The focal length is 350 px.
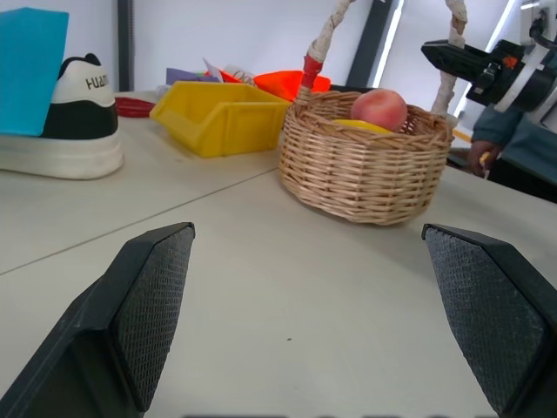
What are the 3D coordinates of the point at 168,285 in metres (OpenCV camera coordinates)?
(-0.026, 0.018, 0.083)

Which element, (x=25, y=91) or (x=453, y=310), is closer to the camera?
(x=453, y=310)

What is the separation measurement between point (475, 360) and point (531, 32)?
16.29 inches

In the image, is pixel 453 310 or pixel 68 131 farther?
pixel 68 131

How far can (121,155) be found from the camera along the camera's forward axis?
38.8cm

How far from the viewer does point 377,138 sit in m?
0.328

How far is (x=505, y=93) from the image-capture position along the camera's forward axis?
373 mm

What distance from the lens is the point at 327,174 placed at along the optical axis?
1.172 ft

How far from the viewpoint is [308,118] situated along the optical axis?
362 millimetres

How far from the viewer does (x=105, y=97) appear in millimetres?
347

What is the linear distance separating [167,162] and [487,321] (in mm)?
413

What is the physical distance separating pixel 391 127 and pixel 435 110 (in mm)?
57

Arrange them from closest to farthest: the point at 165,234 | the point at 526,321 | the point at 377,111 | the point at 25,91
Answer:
1. the point at 526,321
2. the point at 165,234
3. the point at 25,91
4. the point at 377,111

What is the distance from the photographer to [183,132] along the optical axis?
0.448 metres

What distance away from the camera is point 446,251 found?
0.295 feet

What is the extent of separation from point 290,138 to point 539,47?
0.901 feet

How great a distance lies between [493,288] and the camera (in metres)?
0.071

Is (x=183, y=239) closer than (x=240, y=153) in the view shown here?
Yes

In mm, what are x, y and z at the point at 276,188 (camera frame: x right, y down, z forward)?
(-3, -28, 426)

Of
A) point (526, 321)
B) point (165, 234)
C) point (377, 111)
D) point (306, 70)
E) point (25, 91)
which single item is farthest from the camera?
point (377, 111)

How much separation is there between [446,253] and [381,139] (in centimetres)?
25.7

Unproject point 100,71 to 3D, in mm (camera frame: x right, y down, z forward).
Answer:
(-178, -140, 340)
